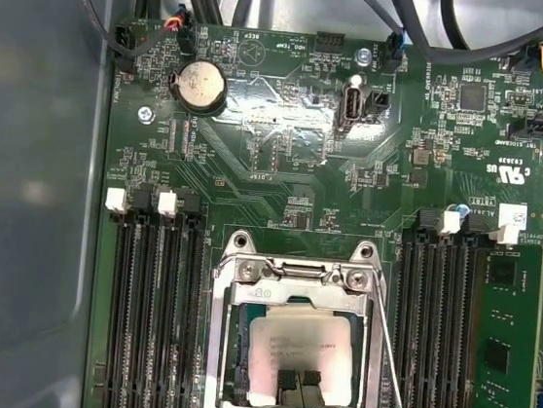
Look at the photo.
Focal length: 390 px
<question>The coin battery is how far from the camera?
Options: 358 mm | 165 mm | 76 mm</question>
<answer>165 mm</answer>
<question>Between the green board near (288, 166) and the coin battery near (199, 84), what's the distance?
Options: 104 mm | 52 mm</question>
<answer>52 mm</answer>
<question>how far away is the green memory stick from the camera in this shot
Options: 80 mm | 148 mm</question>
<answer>148 mm</answer>
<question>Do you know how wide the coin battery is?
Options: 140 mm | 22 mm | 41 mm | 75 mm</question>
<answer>22 mm</answer>
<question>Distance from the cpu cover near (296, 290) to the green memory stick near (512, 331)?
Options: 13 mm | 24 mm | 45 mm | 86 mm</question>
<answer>86 mm</answer>
